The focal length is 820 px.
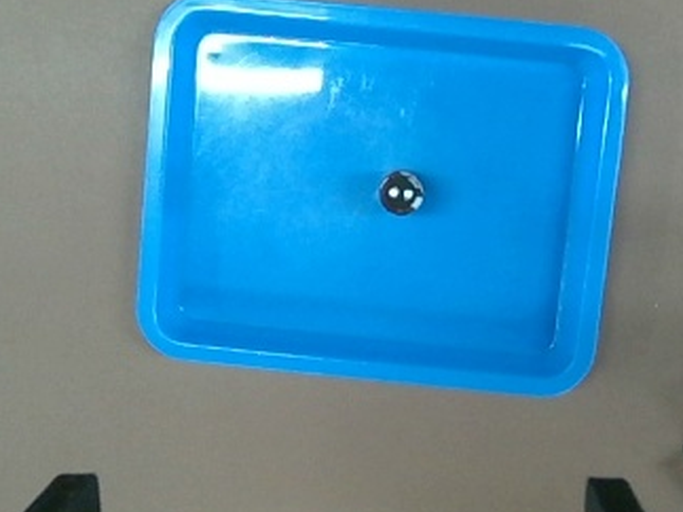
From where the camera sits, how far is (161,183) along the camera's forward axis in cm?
59.9

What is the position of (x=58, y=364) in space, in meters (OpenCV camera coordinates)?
(-0.217, 0.083, 0.649)

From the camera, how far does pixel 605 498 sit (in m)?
0.139

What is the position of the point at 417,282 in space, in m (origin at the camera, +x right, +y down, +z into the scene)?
(0.058, 0.019, 0.618)

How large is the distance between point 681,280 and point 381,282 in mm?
226

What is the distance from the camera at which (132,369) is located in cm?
64.5

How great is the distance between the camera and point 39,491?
666 mm

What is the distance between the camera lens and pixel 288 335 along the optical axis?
62.5 cm

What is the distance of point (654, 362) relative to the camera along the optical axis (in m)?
0.615

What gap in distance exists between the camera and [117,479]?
66.0 centimetres

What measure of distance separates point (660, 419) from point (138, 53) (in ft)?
1.580

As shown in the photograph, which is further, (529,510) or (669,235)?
(529,510)

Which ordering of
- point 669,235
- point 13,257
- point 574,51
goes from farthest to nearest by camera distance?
point 13,257 → point 669,235 → point 574,51

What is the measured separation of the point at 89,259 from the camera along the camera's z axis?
635 millimetres

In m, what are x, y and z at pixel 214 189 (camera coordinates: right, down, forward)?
(-0.094, -0.051, 0.619)

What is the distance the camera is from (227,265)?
2.056 feet

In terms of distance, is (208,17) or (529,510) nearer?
(208,17)

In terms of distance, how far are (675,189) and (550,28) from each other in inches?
6.12

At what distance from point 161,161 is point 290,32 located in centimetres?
13.2

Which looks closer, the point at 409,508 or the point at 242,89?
the point at 242,89

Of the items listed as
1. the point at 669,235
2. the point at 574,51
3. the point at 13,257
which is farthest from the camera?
the point at 13,257

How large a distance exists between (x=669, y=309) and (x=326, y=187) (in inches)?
10.81

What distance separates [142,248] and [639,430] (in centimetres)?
39.9
